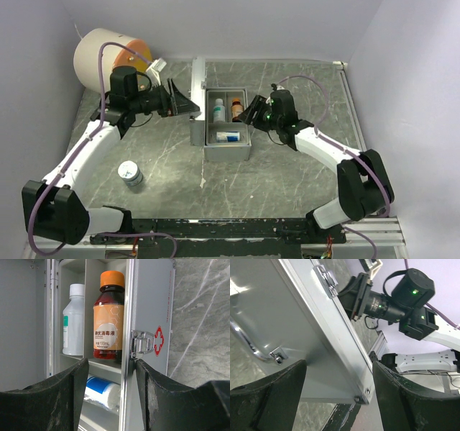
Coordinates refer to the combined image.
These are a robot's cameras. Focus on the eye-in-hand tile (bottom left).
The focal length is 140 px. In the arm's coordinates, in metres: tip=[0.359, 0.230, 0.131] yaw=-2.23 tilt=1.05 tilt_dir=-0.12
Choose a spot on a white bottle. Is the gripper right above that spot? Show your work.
White bottle: pixel (74, 323)
Going straight down, the gripper lands at: (119, 359)
Offset right in the picture ≈ -0.082 m
Offset up in the picture ≈ 0.044 m
Picture right, in the arm's axes = (cos(yaw), sin(yaw)) = (cos(-2.23), sin(-2.23)) = (-0.612, -0.790)
Picture up, in the arm's axes = (-sin(yaw), cos(yaw)) = (0.790, -0.612)
Move = offset right · picture right + offset up · picture up = -0.082 · (-0.612, -0.790) + 0.044 · (0.790, -0.612) = (0.085, 0.038) m
Target = tip + move = (0.359, 0.230) + (0.085, 0.038) = (0.444, 0.268) m
Distance to move = √(0.085² + 0.038²) = 0.093 m
Lined up (within 0.02 m)? 0.093 ≥ 0.02, so no
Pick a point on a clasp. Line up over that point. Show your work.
Clasp: pixel (141, 344)
Going straight down, the gripper lands at: (119, 359)
Offset right in the picture ≈ 0.027 m
Offset up in the picture ≈ 0.017 m
Picture right, in the arm's axes = (cos(yaw), sin(yaw)) = (cos(-2.23), sin(-2.23)) = (-0.612, -0.790)
Picture up, in the arm's axes = (-sin(yaw), cos(yaw)) = (0.790, -0.612)
Move = offset right · picture right + offset up · picture up = 0.027 · (-0.612, -0.790) + 0.017 · (0.790, -0.612) = (-0.003, -0.032) m
Target = tip + move = (0.359, 0.230) + (-0.003, -0.032) = (0.356, 0.198) m
Distance to move = √((-0.003)² + (-0.032)²) = 0.032 m
Lined up already (within 0.02 m)? 0.032 ≥ 0.02, so no
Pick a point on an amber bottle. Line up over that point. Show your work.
Amber bottle: pixel (109, 320)
Going straight down, the gripper lands at: (119, 359)
Offset right in the picture ≈ -0.006 m
Offset up in the picture ≈ 0.042 m
Picture right, in the arm's axes = (cos(yaw), sin(yaw)) = (cos(-2.23), sin(-2.23)) = (-0.612, -0.790)
Picture up, in the arm's axes = (-sin(yaw), cos(yaw)) = (0.790, -0.612)
Move = offset right · picture right + offset up · picture up = -0.006 · (-0.612, -0.790) + 0.042 · (0.790, -0.612) = (0.037, -0.021) m
Target = tip + move = (0.359, 0.230) + (0.037, -0.021) = (0.396, 0.209) m
Distance to move = √(0.037² + (-0.021)²) = 0.043 m
Lined up already (within 0.02 m)? 0.043 ≥ 0.02, so no
